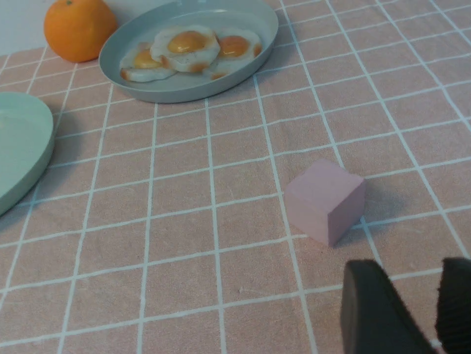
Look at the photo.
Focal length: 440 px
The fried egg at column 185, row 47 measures 7.3 cm across.
